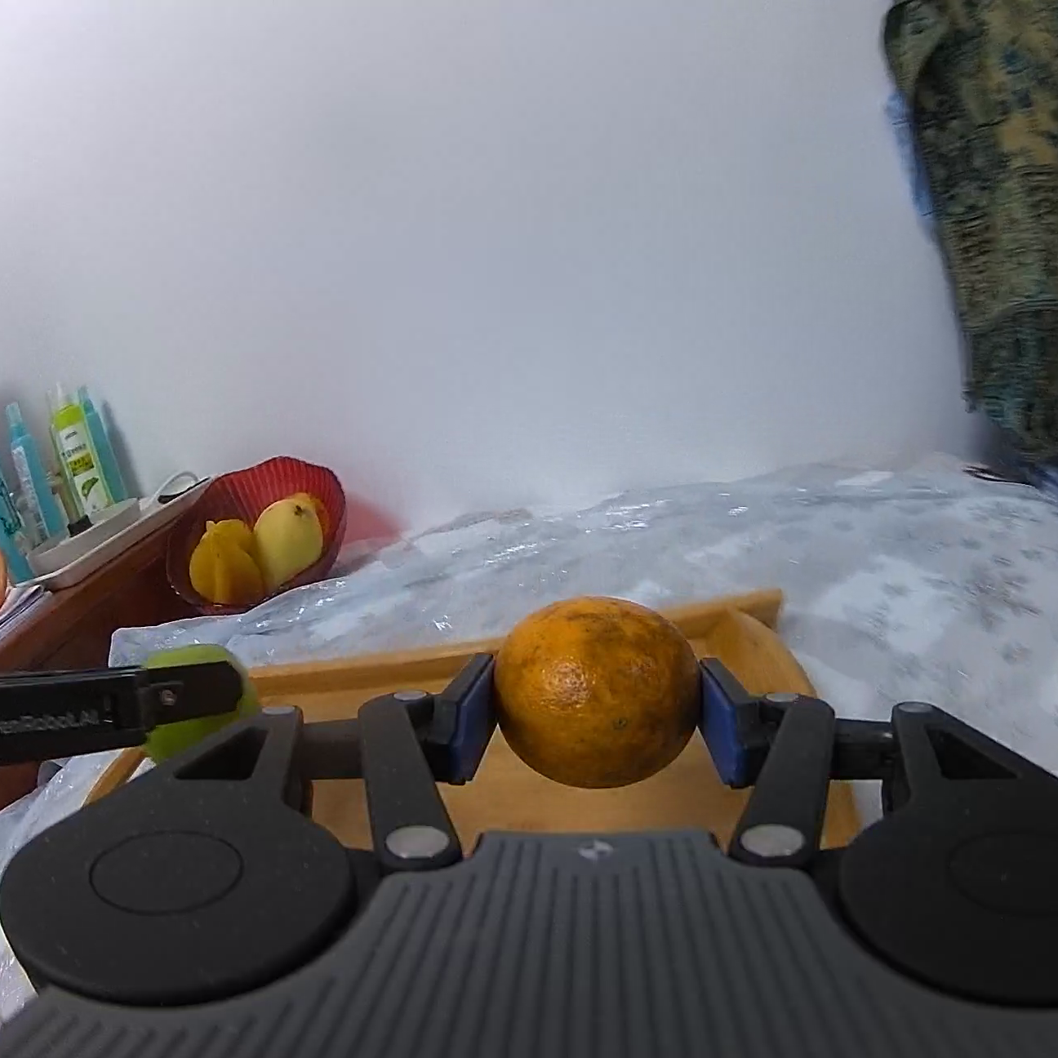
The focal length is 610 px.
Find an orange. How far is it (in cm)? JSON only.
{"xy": [597, 683], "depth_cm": 11.8}
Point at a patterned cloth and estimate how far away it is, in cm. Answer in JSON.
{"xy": [1051, 260], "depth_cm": 40.8}
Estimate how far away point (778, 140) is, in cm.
53.2
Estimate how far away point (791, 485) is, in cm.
54.1
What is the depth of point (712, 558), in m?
0.430
